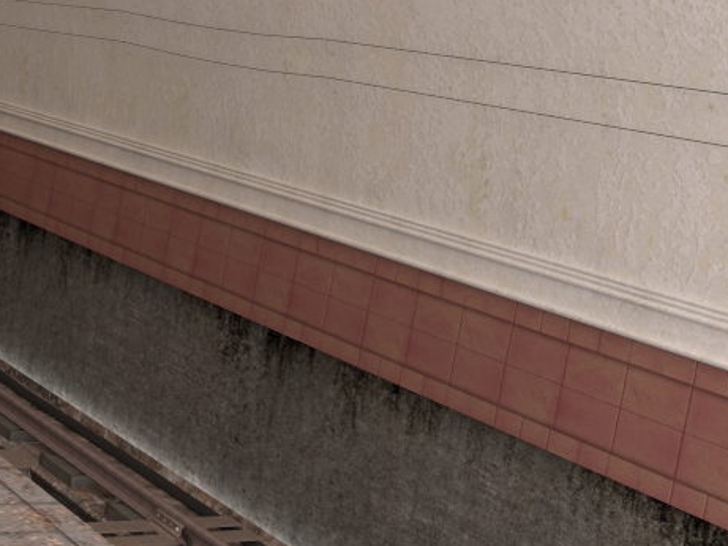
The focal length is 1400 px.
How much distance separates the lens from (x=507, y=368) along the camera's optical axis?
24.1 ft

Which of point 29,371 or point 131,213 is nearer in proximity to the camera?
point 131,213

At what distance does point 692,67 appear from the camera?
245 inches

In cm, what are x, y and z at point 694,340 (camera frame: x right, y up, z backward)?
(150, -30, -639)

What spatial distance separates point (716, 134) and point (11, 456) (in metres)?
5.12

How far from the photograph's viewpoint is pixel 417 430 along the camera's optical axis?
316 inches

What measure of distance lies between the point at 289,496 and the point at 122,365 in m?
2.36

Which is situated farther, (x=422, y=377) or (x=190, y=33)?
(x=190, y=33)

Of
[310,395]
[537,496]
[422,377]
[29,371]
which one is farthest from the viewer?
[29,371]

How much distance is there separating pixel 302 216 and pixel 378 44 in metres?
1.32

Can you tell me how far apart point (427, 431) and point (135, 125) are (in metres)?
3.94

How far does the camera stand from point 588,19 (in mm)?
6648

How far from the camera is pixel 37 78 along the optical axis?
1200 centimetres

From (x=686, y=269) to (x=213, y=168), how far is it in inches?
164

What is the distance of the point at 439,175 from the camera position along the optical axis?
7.81m

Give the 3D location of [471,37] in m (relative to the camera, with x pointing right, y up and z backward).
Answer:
(0.57, 1.26, -7.38)

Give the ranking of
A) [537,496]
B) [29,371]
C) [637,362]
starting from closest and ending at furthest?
1. [637,362]
2. [537,496]
3. [29,371]

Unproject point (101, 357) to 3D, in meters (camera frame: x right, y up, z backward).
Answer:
(-2.04, -0.65, -10.98)

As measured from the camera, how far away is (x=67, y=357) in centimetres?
1143

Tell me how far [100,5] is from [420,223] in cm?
419

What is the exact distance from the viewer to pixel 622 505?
6.81 m

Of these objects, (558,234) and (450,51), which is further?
(450,51)

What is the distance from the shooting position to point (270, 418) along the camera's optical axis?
9.15 metres
